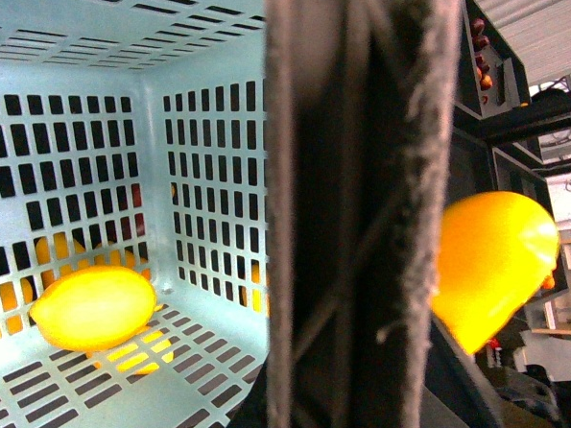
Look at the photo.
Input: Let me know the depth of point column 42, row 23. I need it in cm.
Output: 18.7 cm
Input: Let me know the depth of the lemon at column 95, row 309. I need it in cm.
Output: 26.6 cm
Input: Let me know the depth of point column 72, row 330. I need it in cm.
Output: 26.0 cm
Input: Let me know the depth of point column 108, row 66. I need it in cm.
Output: 29.2 cm
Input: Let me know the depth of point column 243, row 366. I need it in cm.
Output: 28.1 cm
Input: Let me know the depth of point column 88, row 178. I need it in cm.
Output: 30.6 cm
